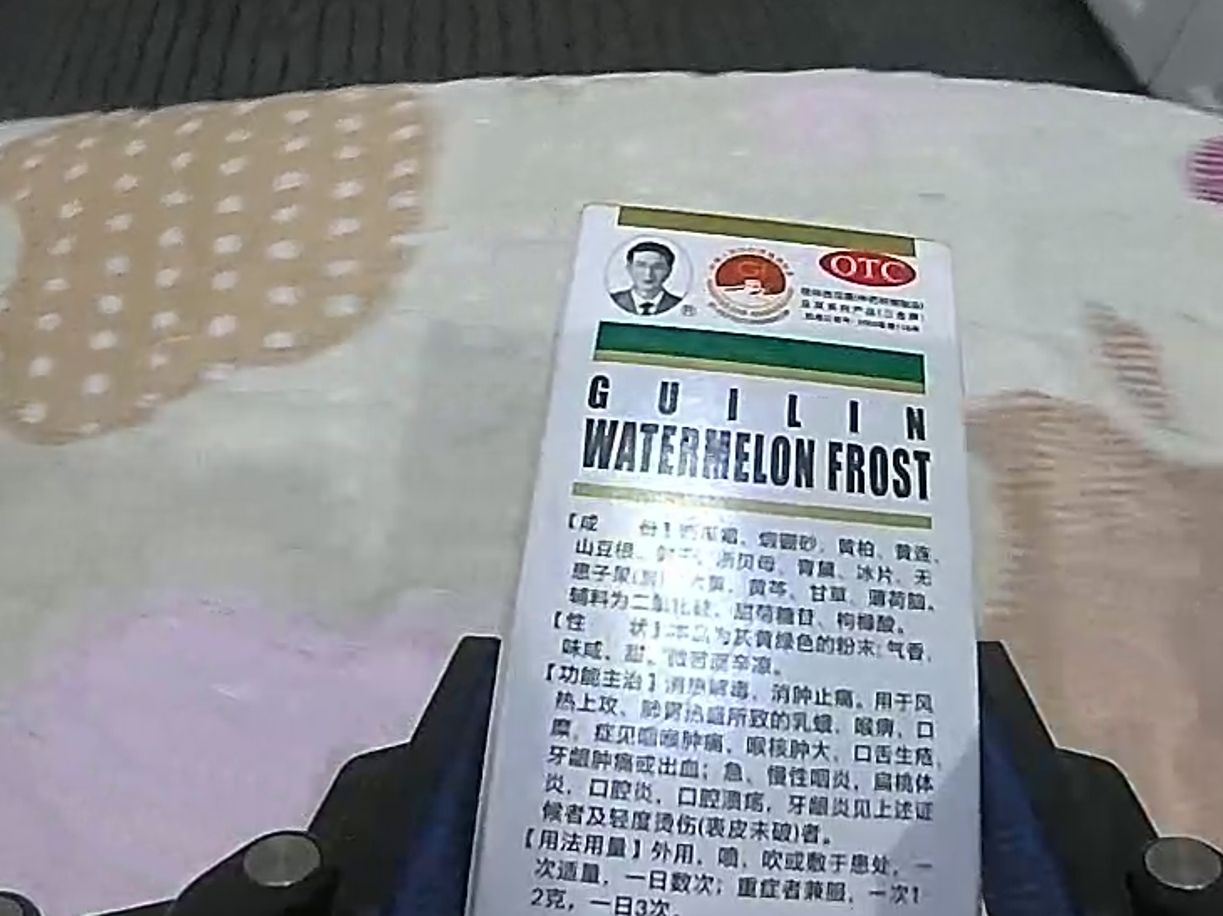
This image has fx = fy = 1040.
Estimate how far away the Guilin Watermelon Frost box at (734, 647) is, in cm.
10.9
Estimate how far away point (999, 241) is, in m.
0.237
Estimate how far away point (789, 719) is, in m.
0.101
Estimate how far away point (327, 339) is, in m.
0.190
